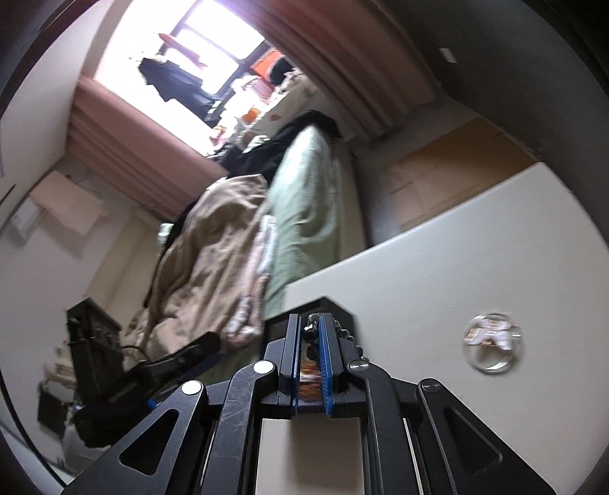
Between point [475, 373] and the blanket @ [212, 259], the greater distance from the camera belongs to the blanket @ [212, 259].
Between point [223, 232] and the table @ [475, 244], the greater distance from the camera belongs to point [223, 232].
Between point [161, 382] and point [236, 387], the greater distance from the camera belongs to point [161, 382].
